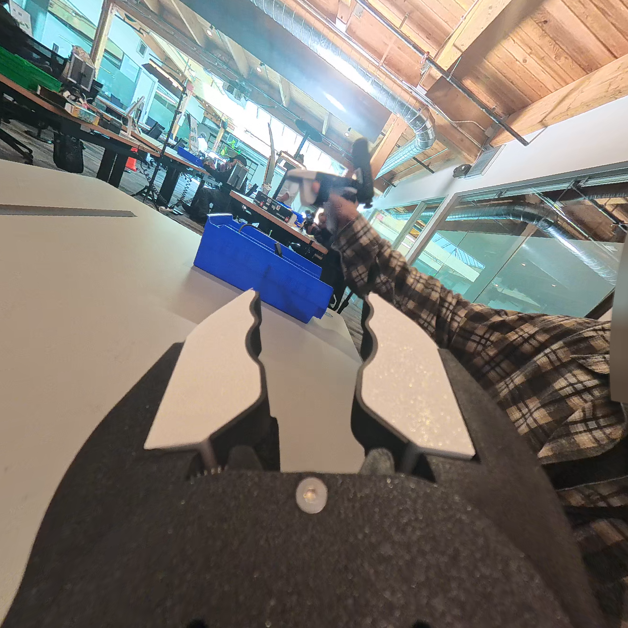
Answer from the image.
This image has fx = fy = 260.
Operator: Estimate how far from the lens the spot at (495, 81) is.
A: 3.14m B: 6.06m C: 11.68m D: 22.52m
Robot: A
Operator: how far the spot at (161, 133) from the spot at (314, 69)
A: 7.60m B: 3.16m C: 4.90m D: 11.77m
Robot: B
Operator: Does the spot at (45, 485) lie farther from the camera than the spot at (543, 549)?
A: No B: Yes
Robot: B
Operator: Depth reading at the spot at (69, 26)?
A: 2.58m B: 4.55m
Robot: B
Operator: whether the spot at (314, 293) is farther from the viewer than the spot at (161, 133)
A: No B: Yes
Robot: A
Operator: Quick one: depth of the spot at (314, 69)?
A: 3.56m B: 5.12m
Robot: A
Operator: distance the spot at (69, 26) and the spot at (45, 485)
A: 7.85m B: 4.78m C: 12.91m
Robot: A
